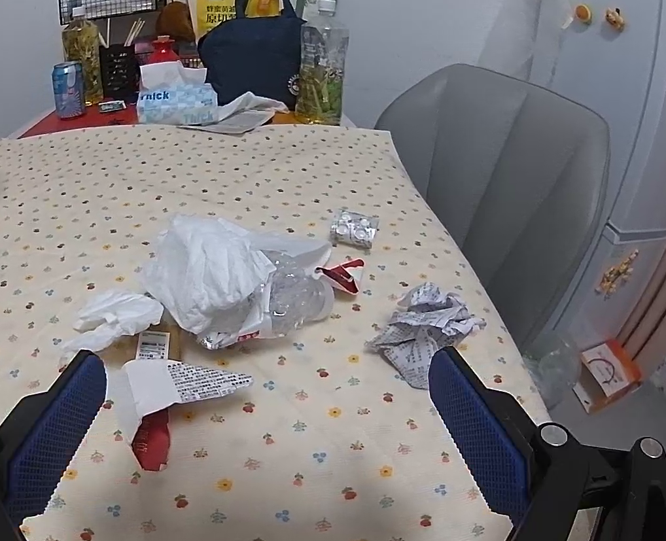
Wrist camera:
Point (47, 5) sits 69.8cm from the camera.
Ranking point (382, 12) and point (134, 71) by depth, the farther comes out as point (382, 12).
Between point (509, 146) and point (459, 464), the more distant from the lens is point (509, 146).
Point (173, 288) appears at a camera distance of 23.0cm.
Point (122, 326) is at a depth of 21.9cm.
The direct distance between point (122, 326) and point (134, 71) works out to 81.9cm.
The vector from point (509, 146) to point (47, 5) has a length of 118.2cm.
